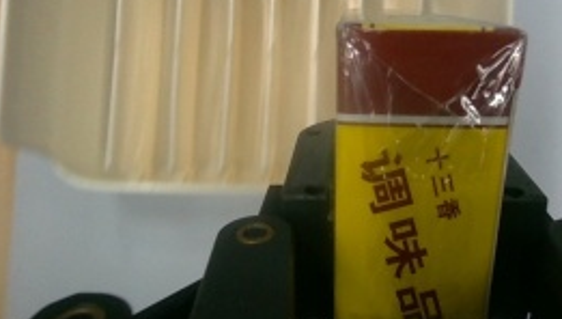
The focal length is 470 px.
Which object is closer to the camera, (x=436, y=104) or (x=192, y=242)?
(x=436, y=104)

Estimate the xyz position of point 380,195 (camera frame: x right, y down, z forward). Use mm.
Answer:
(15, 5, 68)

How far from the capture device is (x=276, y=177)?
0.298m

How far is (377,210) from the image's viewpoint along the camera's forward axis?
69 mm

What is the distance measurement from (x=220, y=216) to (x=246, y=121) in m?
0.062

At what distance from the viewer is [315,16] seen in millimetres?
297

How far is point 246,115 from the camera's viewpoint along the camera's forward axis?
11.86 inches

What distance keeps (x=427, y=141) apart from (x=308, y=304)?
0.035 m

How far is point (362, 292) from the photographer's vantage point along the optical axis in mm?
73

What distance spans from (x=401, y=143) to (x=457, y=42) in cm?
1.6

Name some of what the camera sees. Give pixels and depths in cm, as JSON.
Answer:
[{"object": "cellophane-wrapped seasoning packet", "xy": [423, 205], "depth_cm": 6.8}]

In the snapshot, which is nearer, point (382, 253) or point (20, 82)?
point (382, 253)

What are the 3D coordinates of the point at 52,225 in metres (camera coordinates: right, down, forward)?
(-0.137, 0.040, 0.308)

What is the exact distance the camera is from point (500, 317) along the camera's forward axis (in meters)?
0.077

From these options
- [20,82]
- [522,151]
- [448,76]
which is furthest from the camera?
[522,151]

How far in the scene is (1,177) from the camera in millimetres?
314

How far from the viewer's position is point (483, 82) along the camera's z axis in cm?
6.2

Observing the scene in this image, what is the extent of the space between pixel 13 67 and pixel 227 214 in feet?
0.459
